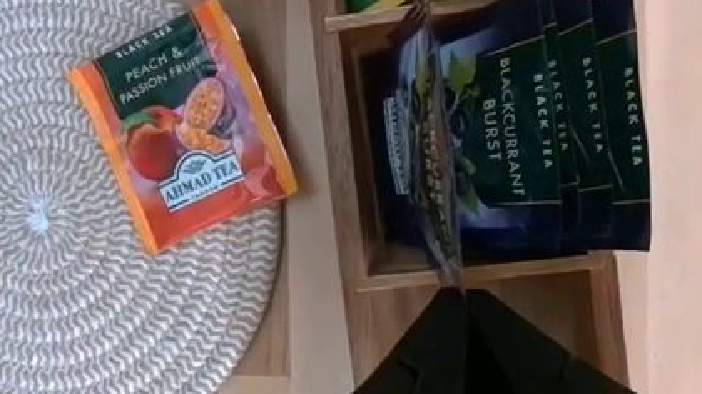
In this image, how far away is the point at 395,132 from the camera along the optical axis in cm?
16.4

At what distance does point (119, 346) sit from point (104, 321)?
12 mm

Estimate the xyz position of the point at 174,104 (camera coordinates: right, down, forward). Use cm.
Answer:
(-6.4, -3.4, 21.1)

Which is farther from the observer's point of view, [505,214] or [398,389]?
[505,214]

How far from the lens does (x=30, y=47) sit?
0.235 meters

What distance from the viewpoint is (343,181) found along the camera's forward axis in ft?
0.531

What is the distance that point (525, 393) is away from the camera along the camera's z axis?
2.44 inches

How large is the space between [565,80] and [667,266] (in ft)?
0.309

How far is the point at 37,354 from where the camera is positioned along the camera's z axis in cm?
23.0

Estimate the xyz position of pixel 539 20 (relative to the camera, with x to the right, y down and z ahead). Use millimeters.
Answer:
(49, -46, 137)

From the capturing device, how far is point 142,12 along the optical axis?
0.224 meters

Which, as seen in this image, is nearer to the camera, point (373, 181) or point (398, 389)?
point (398, 389)

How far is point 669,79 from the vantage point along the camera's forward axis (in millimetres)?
183

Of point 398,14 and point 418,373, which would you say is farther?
point 398,14

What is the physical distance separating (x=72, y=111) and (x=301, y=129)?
9.3cm

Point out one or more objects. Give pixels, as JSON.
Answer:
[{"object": "dark blue-black sachet", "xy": [430, 151]}]

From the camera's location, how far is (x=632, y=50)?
4.91 inches

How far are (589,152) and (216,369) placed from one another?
6.25 inches
